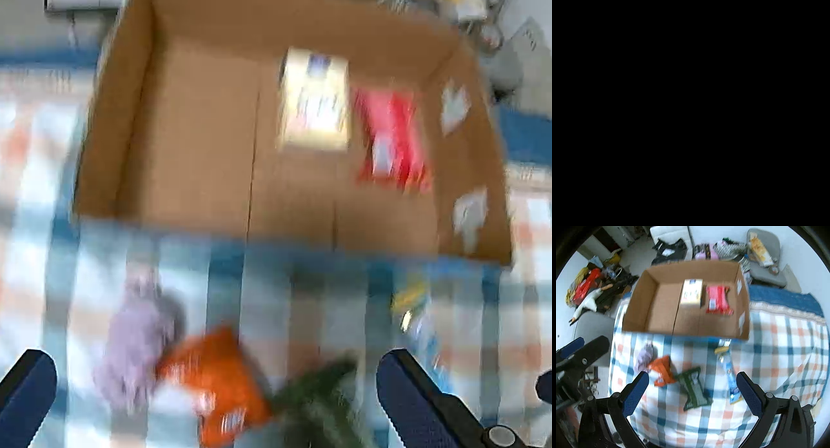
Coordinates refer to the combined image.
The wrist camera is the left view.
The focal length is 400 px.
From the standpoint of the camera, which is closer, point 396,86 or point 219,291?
point 219,291

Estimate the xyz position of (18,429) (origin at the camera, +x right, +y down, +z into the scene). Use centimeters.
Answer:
(-6.1, 5.1, 7.2)

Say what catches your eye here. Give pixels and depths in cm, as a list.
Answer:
- dark green packet (331,437): 28.5 cm
- orange crinkled snack packet (221,395): 29.5 cm

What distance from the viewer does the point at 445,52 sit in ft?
1.205

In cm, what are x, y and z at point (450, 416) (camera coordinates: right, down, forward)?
(4.3, 4.4, 7.9)

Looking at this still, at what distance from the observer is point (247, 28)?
14.22 inches

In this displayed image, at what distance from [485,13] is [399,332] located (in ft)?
3.238

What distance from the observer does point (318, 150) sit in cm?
36.8

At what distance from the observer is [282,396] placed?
0.315m

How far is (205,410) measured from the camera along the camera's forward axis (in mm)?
296

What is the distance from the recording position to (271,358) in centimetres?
33.0

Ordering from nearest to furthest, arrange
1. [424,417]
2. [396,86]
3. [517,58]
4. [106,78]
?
[424,417] < [106,78] < [396,86] < [517,58]

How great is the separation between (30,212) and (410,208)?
373 millimetres

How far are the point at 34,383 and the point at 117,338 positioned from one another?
0.224 meters

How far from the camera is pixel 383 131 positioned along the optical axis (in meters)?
0.372

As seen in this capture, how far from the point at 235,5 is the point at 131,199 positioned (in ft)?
0.687

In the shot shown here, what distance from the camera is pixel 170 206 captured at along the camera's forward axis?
348mm
